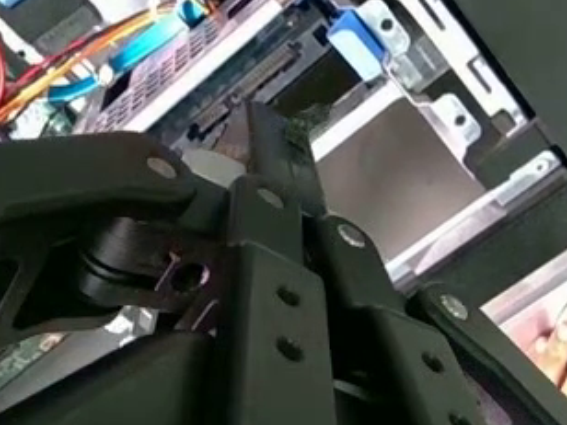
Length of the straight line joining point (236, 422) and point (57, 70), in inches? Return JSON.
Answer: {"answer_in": 9.1}
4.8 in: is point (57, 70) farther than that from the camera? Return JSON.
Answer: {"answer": true}
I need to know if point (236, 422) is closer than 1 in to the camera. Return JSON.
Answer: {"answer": false}
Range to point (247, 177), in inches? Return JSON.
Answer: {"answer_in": 5.1}
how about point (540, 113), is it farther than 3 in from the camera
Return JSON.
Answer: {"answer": true}
